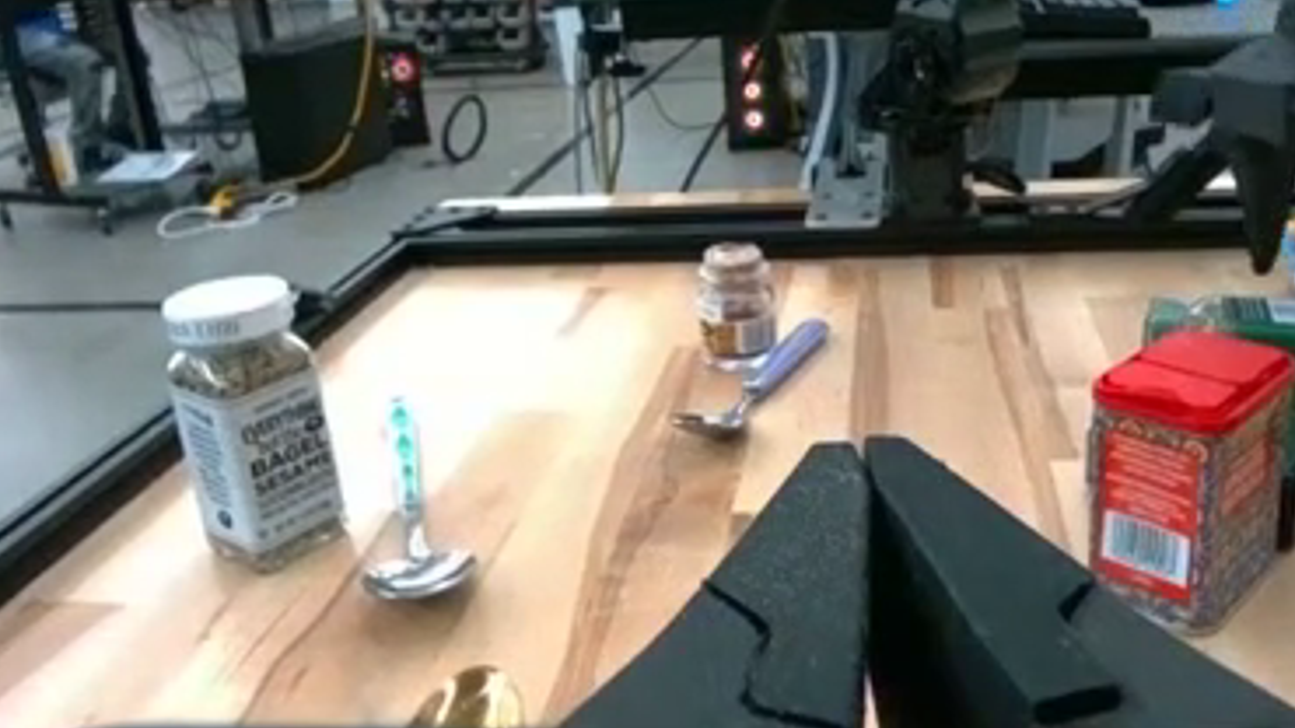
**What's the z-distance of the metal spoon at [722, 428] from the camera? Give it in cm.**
52cm

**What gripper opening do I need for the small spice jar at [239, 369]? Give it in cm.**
5cm

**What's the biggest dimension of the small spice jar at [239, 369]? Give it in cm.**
12cm

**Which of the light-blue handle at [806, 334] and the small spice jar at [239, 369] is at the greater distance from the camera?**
the light-blue handle

